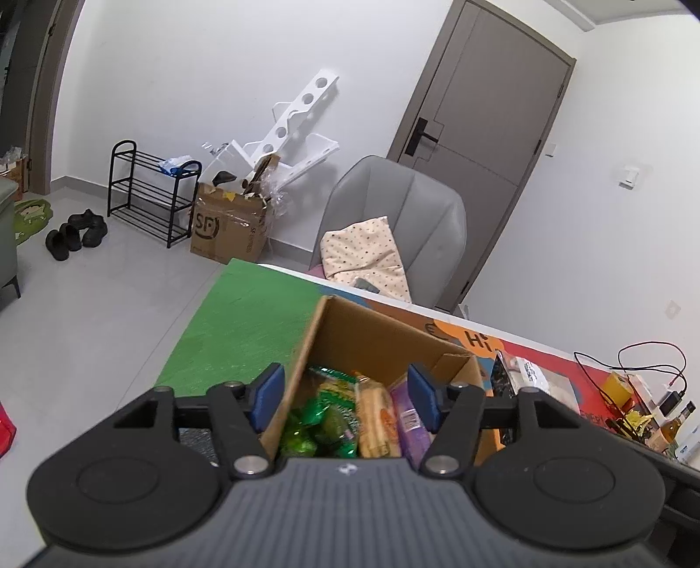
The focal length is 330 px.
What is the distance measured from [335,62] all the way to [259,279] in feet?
5.404

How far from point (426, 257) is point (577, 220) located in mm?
925

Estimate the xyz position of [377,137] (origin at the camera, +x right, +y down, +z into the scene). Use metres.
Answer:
(0.177, -0.901, 1.747)

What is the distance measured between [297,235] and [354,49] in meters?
1.214

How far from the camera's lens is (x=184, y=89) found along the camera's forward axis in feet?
5.060

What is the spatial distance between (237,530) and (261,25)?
212.1 centimetres

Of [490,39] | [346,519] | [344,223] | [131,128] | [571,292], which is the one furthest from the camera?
[131,128]

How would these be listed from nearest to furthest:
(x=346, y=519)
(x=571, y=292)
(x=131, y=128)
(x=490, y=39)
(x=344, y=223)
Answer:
1. (x=346, y=519)
2. (x=344, y=223)
3. (x=571, y=292)
4. (x=490, y=39)
5. (x=131, y=128)

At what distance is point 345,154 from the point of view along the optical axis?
1.798m

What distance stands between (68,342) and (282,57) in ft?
5.944

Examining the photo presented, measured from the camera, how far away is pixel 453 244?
1030 millimetres

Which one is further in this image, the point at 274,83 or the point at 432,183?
the point at 274,83

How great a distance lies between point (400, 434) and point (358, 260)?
80.8cm

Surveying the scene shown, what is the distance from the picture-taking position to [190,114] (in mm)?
1629

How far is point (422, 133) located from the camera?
1.721 metres

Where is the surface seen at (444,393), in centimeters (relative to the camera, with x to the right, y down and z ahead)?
(3.2, 3.3, 10.0)

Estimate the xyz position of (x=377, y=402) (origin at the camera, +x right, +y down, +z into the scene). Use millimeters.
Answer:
(26, 95, 270)

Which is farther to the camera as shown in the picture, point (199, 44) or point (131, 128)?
point (131, 128)

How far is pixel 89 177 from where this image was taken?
180.2cm

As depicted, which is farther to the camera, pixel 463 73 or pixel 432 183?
pixel 463 73

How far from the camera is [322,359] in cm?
32.5

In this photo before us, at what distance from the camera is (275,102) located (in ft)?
5.321

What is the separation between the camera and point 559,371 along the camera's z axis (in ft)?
1.867
